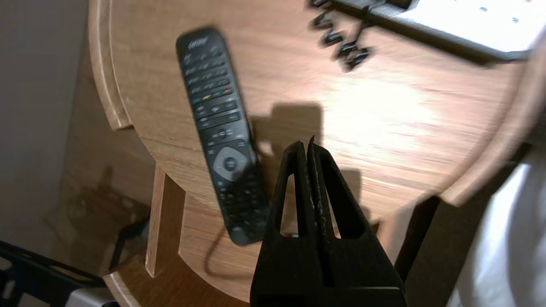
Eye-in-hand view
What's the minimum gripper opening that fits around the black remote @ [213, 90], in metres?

about 0.047 metres

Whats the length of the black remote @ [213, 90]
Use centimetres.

about 20.4 centimetres

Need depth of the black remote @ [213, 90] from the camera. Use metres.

about 0.247 metres

